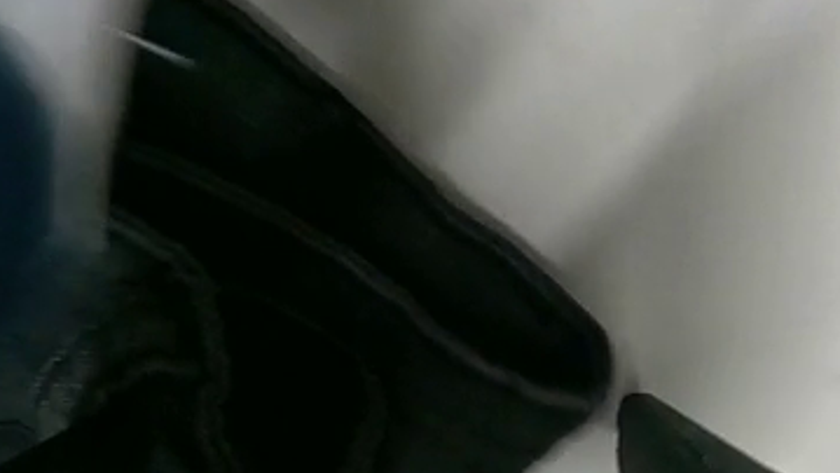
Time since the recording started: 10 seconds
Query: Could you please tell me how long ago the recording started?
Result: 10 seconds ago
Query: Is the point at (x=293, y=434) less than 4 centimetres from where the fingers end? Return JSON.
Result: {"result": true}
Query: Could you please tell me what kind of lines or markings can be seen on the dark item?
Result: It has raised, seam-like lines running across it, some of them curved.
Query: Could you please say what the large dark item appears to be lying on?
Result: The large dark item appears to be lying on a plain, pale whitish-grey surface.
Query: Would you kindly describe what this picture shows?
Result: It is a dim, blurry close-up of a dark item that looks like fabric with seams, against a pale surface, with a blurry blue area at the left edge.
